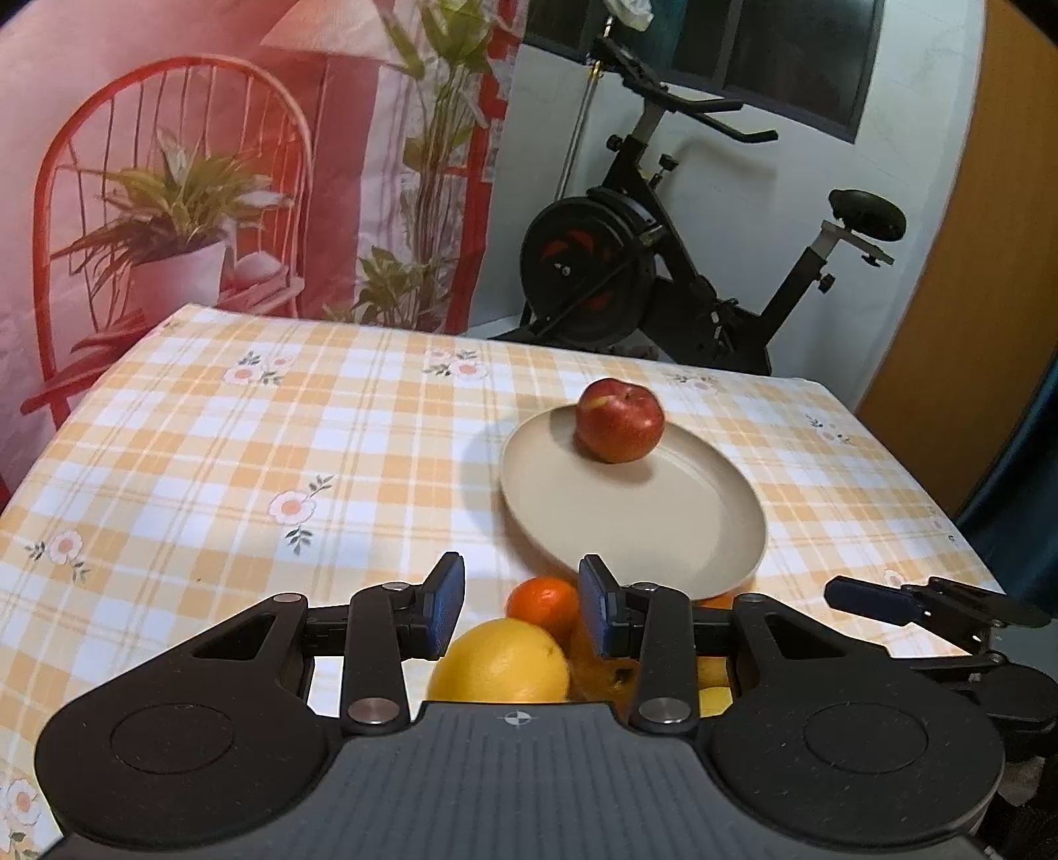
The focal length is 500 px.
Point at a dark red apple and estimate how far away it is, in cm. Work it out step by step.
Position in the image: (619, 416)
Opposite edges: (576, 410), (661, 434)
Size in pixels = sqrt((661 - 576)^2 + (434 - 410)^2) = 88 px
Physical size ≈ 6.6 cm
Depth = focal length * physical size / size in pixels = 500 * 6.6 / 88 = 37.5 cm
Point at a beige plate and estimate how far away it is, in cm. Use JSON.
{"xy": [678, 518], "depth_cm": 34.8}
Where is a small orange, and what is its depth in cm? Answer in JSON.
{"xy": [545, 601], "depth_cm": 23.3}
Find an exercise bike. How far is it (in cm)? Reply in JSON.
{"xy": [593, 249], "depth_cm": 135.8}
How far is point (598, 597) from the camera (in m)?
0.11
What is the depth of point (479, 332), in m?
1.67
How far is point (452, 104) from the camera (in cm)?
74.5
